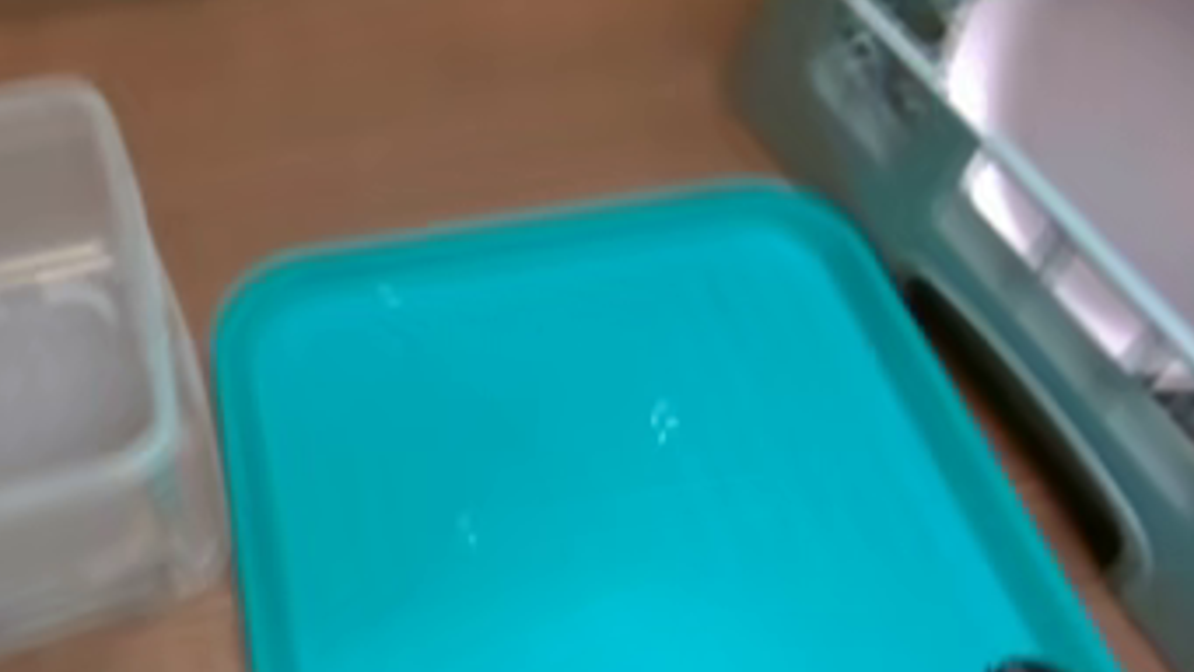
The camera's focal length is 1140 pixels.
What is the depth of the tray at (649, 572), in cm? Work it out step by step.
Actual size ≈ 30.4 cm
Edges: (245, 624), (1034, 533)
Apparent size = √((1034 - 245)² + (624 - 533)²) = 794 px
Distance from the camera = focal length · actual size / apparent size = 1140 · 30.4 / 794 = 43.6 cm
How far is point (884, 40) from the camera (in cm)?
49.1
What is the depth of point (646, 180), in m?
0.571
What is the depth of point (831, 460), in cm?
47.1
